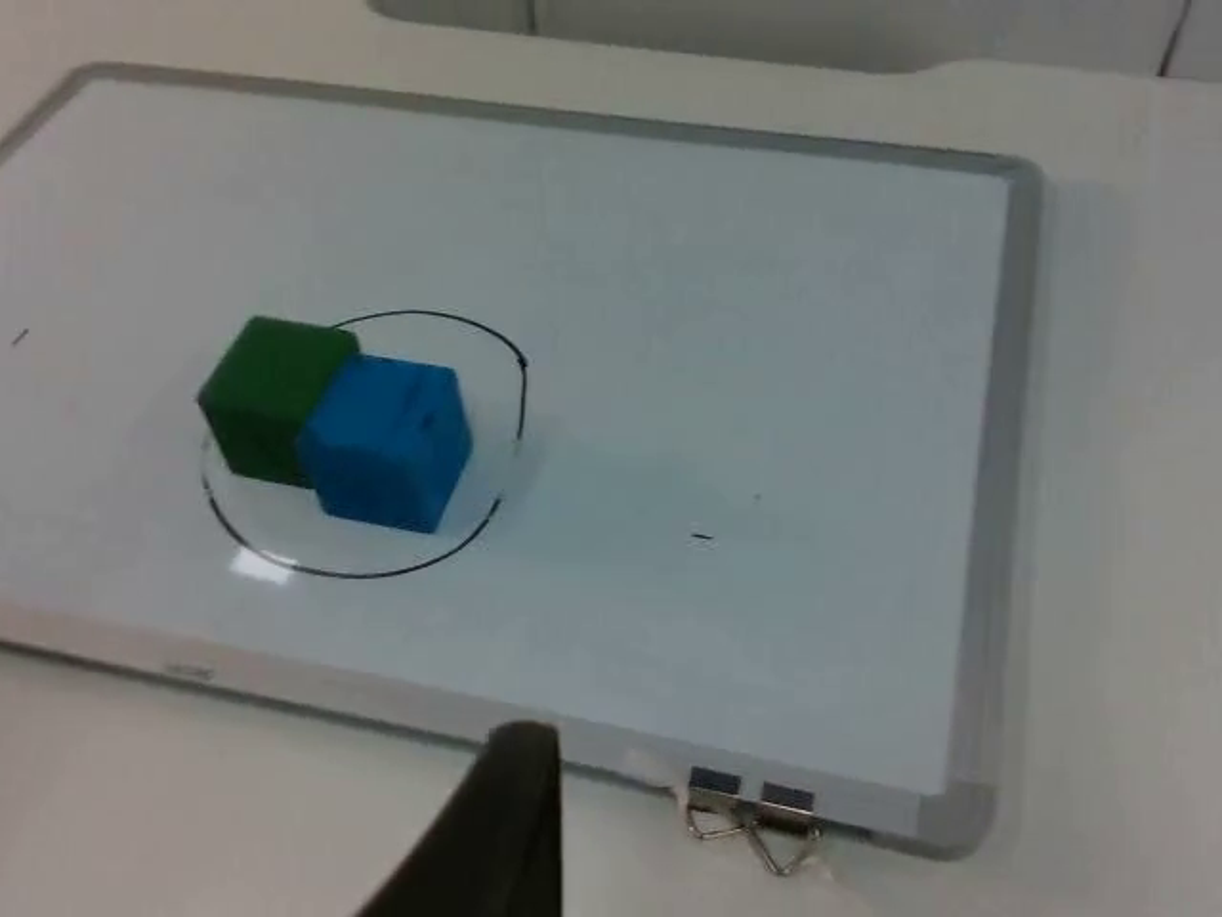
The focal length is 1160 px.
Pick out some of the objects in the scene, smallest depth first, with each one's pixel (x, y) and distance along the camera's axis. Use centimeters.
1. blue cube: [388, 442]; 45.0 cm
2. green cube: [256, 402]; 47.0 cm
3. whiteboard: [737, 488]; 49.0 cm

